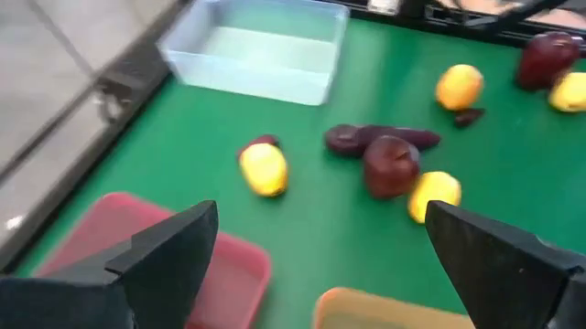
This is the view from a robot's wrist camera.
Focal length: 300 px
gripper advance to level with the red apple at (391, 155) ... 0.214 metres
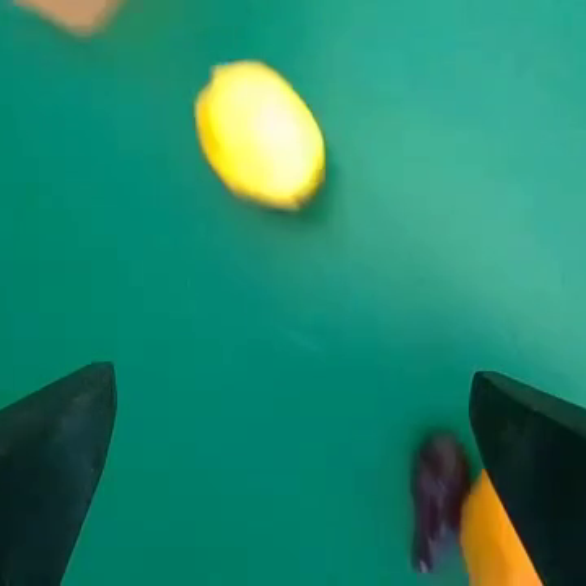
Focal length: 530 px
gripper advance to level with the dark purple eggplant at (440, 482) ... 0.072 metres
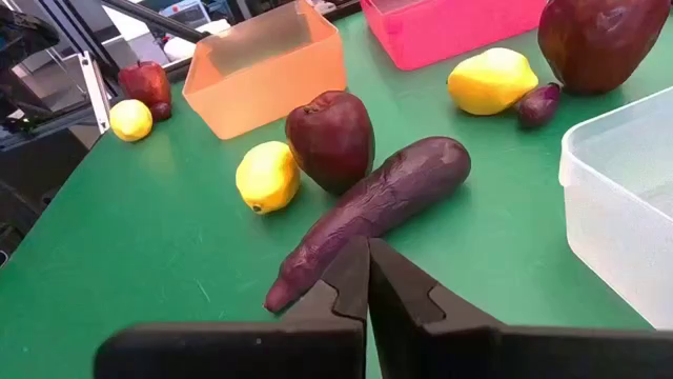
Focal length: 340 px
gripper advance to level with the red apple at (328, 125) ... 0.133 metres
